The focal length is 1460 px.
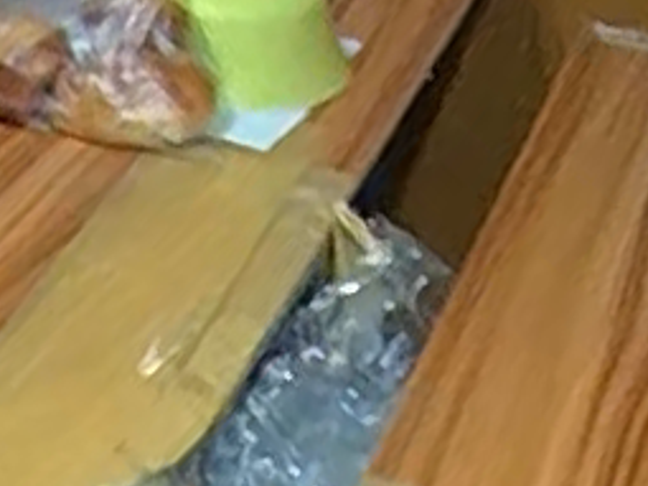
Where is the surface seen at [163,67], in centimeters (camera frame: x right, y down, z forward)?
(-8.2, -9.0, 74.4)

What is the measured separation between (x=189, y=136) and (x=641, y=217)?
0.746 ft

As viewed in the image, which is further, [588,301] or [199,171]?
[199,171]

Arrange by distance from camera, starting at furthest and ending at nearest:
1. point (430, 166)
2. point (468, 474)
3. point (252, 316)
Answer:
point (430, 166) → point (252, 316) → point (468, 474)

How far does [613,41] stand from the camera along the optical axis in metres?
0.945

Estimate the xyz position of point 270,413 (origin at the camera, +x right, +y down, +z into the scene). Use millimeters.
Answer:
(-21, 68, 584)

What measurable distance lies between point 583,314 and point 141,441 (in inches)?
8.85

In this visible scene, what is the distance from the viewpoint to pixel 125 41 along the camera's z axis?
0.747 m

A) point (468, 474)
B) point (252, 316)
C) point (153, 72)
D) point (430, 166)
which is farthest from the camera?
point (430, 166)

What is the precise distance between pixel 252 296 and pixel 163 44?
0.180 m

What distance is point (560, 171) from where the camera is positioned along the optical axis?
78.1 centimetres

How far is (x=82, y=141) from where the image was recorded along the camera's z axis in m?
0.740

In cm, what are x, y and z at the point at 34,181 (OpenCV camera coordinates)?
(-14.3, -3.0, 70.9)

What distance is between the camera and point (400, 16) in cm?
93.4

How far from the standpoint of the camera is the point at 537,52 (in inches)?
44.91

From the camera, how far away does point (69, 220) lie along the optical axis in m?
0.694

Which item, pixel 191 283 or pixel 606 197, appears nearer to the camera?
pixel 191 283

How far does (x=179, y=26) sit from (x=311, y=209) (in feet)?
0.439

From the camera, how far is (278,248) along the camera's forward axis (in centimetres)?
66.2

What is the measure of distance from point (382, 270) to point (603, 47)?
1.084ft

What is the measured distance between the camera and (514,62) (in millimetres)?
1168

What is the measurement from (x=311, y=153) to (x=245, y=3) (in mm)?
110

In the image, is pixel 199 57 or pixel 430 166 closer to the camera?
pixel 199 57
